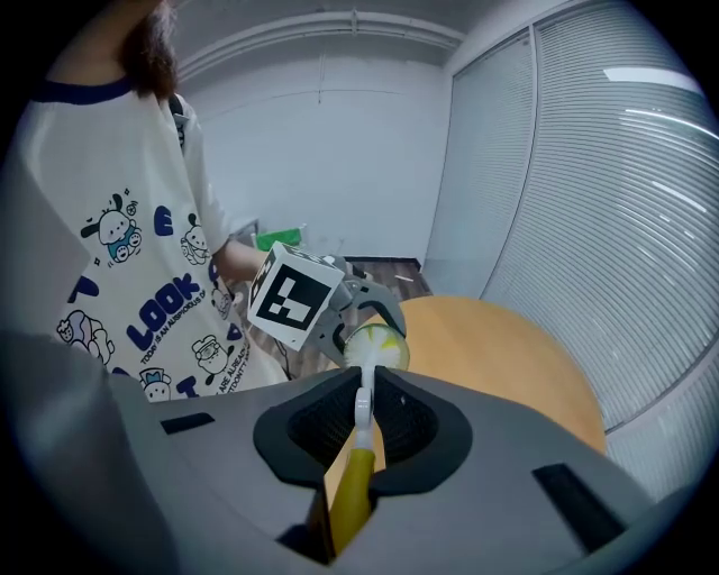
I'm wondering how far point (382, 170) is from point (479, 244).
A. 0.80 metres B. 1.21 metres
B
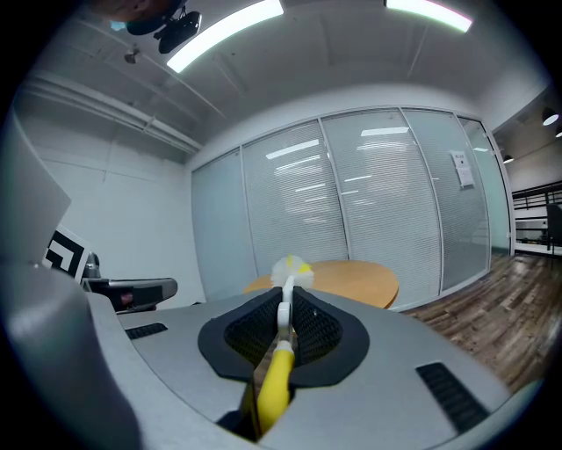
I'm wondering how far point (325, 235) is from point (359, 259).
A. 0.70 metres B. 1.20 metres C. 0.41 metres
C
